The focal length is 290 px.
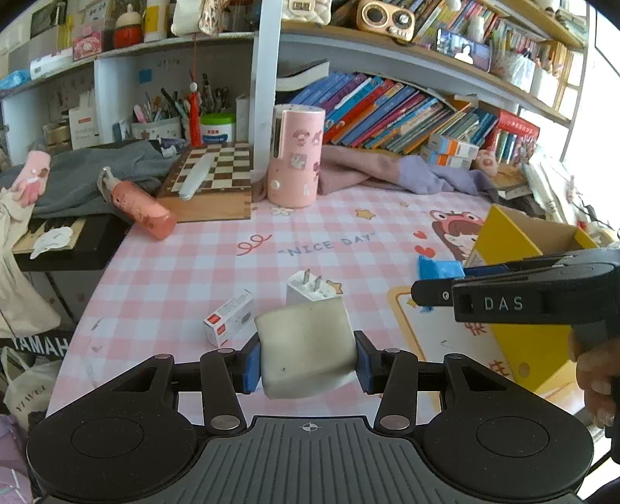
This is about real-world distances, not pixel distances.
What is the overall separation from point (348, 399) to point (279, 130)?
14.28 inches

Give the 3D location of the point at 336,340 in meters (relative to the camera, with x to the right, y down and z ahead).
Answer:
(0.011, 0.034, 0.128)

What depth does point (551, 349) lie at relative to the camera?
0.201 metres

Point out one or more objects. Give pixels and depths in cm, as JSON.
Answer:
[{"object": "pink pump bottle", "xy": [135, 204], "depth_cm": 34.2}, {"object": "cream foam block", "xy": [307, 347], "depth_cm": 12.7}]

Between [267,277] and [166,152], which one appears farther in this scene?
[166,152]

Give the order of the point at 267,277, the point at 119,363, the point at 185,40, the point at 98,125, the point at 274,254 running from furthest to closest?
1. the point at 98,125
2. the point at 185,40
3. the point at 274,254
4. the point at 267,277
5. the point at 119,363

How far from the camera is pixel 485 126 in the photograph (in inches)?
25.89

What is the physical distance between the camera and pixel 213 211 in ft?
1.328

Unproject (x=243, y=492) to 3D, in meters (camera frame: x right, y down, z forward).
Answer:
(-0.012, 0.041, 0.039)

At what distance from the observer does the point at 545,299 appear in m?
0.087

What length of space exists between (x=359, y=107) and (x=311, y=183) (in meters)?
0.308

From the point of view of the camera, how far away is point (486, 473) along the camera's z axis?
38mm

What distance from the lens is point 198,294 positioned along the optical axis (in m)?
0.301

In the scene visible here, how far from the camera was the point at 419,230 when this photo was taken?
0.467 metres

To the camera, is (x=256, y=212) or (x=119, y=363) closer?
(x=119, y=363)

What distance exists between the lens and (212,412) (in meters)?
0.063

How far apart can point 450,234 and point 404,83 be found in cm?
40.6

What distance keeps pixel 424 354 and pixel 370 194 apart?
36.4 cm
